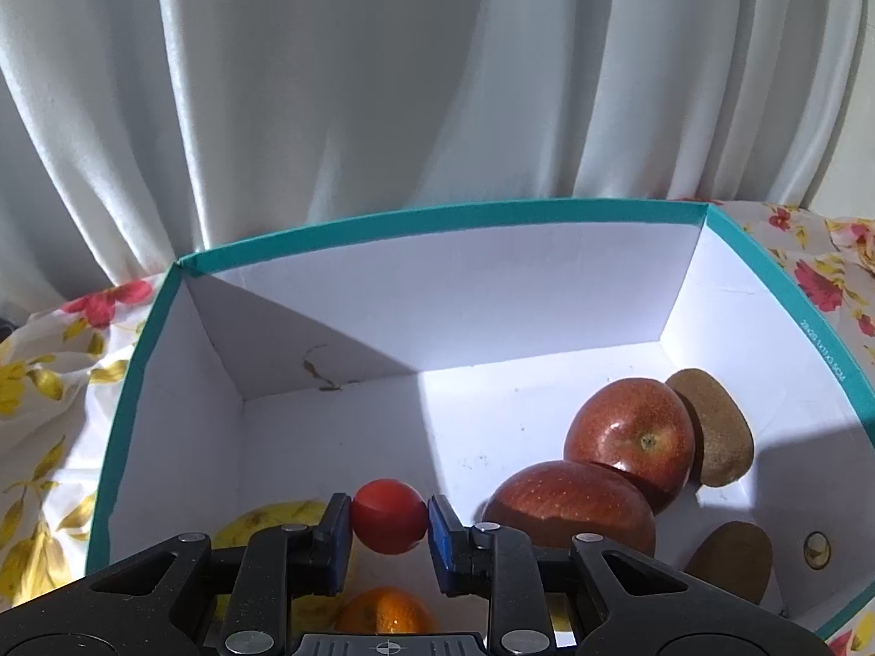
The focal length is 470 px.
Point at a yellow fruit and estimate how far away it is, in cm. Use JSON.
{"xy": [314, 614], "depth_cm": 16.2}
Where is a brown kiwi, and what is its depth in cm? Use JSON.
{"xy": [723, 459], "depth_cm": 18.9}
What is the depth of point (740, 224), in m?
0.366
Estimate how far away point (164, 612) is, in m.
0.063
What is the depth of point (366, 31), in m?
0.258
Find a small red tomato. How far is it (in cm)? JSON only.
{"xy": [386, 509], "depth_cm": 13.4}
